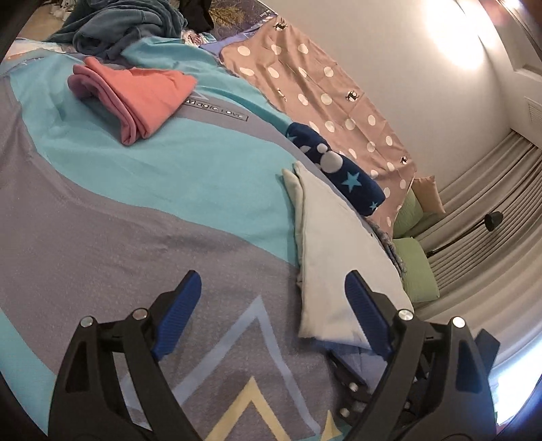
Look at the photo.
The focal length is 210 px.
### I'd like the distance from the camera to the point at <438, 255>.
~1.22 metres

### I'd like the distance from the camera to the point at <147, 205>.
~0.17 metres

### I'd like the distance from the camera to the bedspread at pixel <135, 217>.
~0.16 metres

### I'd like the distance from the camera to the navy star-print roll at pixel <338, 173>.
~0.55 metres

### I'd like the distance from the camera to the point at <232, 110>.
~0.43 metres

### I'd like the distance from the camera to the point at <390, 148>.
~1.18 metres

